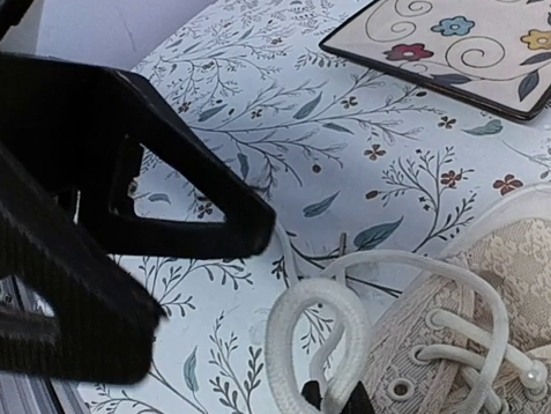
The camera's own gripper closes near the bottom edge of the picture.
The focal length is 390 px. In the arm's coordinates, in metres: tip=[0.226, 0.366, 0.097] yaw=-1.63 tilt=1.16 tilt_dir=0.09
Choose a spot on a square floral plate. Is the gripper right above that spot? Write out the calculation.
Square floral plate: at (473, 35)
Spot straight below the gripper: (335, 396)
Error right in the image ≈ 0.103 m
Error up in the image ≈ 0.274 m
Image right, in the arm's axes = (cos(yaw), sin(yaw)) = (cos(-1.63), sin(-1.63)) = (-0.059, -0.998)
Image up, in the arm's axes = (-sin(yaw), cos(yaw)) = (0.998, -0.059)
Move = error right × image right + error up × image up = 0.103 × (-0.059, -0.998) + 0.274 × (0.998, -0.059) = (0.267, -0.119) m
Goal = tip + move = (0.226, 0.366) + (0.267, -0.119) = (0.493, 0.247) m
Distance to move = √(0.267² + (-0.119)²) = 0.292 m
Lined up (within 0.02 m)? 0.292 ≥ 0.02, so no
